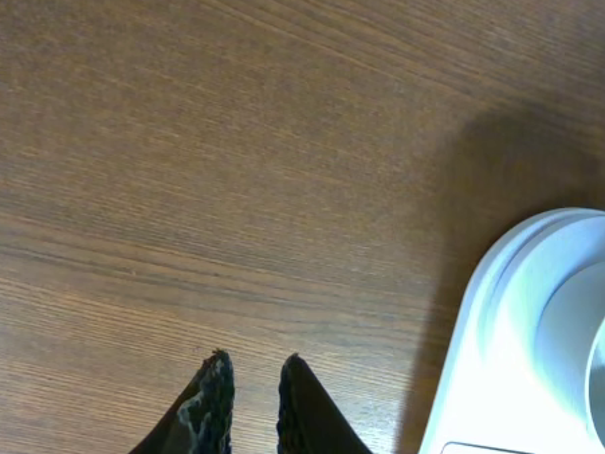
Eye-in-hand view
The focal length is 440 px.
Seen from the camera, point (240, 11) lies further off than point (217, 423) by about 17.8 centimetres.
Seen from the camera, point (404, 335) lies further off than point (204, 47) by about 4.6 centimetres.
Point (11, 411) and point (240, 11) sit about 26.1 centimetres from each other.
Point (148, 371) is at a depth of 24.8 centimetres.
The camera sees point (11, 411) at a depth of 23.0 centimetres.
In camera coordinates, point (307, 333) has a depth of 27.2 centimetres.
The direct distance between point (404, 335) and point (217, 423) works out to 23.7 centimetres.
